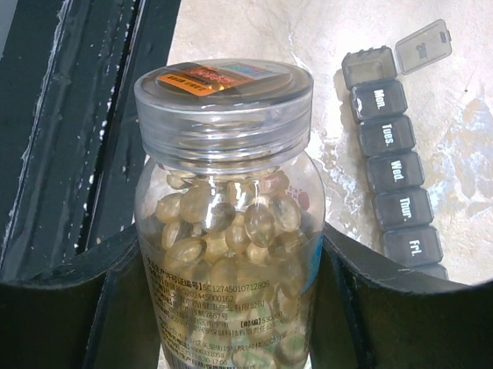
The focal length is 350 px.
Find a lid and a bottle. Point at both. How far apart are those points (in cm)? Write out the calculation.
Lid: pixel (216, 116), depth ~ 6.1 cm
Bottle: pixel (229, 195), depth ~ 7.0 cm
Difference across the image ~ 1.5 cm
Depth difference = 7.0 - 6.1 = 0.9 cm
Straight-line distance = sqrt(difference across the image**2 + depth difference**2) = sqrt(1.5**2 + 0.9**2) = 1.7 cm
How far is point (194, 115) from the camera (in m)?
0.062
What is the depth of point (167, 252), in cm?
7.5
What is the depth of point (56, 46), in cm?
30.9
